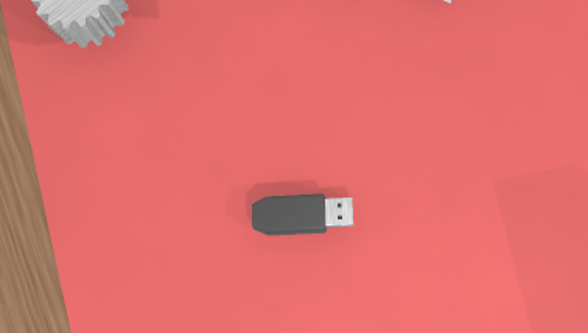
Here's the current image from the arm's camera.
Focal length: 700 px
The USB stick at pixel 301,213 appears at a camera distance of 30.2cm.
As far as I can tell, point 49,185 is 32.8cm from the camera.
The distance from the camera to point 395,299 is 29.7cm.
Measured in 3D, the distance from the USB stick at pixel 301,213 to point 49,185 is 12.0cm.
The estimated depth of point 375,294 from the camera is 29.9cm.
